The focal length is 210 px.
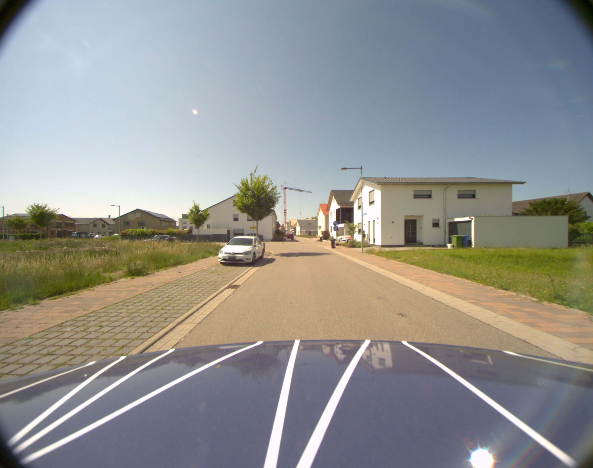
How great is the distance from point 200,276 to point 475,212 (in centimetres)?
2271

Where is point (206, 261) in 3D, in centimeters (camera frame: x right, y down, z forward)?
(-555, 152, 1263)

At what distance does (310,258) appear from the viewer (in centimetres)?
1431

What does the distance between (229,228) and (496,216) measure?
124ft

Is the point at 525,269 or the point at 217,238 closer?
the point at 525,269

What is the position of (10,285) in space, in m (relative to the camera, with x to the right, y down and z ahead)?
(-6.49, 1.11, 4.71)

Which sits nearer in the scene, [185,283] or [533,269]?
[185,283]

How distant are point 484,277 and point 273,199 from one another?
12794 mm

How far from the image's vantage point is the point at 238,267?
10793mm

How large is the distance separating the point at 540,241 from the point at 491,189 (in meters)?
5.51

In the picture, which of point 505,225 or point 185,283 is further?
point 505,225

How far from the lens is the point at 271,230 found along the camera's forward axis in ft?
134

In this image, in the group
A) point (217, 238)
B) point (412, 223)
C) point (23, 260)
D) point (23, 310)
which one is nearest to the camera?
point (23, 310)

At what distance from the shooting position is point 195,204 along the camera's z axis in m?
27.0

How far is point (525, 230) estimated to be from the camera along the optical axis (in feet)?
51.7

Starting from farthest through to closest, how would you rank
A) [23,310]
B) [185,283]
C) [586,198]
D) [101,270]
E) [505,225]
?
1. [586,198]
2. [505,225]
3. [101,270]
4. [185,283]
5. [23,310]

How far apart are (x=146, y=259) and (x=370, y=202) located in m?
19.6

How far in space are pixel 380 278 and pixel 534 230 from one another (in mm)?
17136

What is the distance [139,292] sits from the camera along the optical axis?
5960mm

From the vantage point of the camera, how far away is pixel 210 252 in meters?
15.1

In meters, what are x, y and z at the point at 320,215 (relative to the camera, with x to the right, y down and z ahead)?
(6.23, -5.64, 56.90)

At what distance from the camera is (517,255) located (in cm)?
1356

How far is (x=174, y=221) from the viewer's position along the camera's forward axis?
7907 cm
